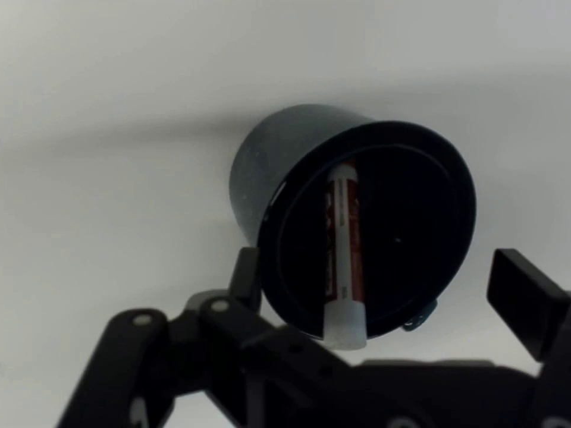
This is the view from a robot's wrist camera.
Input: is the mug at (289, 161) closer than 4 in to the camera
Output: No.
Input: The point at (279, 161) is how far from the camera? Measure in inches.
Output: About 7.2 in.
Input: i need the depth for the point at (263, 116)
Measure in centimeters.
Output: About 24.7 cm.
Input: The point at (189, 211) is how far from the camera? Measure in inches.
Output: About 10.0 in.
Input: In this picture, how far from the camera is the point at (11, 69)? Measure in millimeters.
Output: About 204 mm.
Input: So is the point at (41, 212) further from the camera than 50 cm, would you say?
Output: No.
